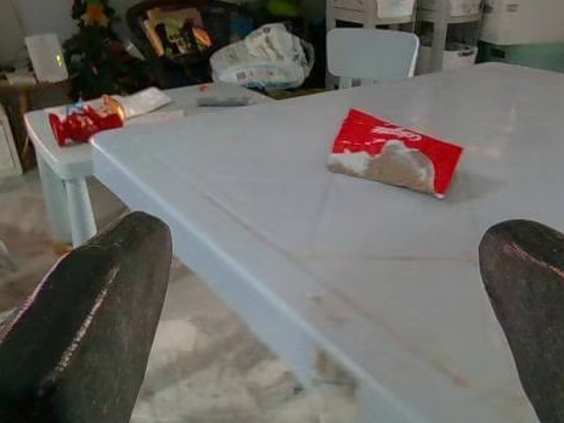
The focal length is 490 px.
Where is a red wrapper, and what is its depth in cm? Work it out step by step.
Position in the image: (373, 148)
Endpoints: (337, 137), (451, 178)
Size in pixels = sqrt((451 - 337)^2 + (178 - 137)^2) = 121 px
Physical size: about 10.5 cm
Depth = focal length * physical size / size in pixels = 490 * 10.5 / 121 = 42.5 cm
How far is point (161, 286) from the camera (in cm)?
9.6
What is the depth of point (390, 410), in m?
0.209
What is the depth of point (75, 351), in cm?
6.1
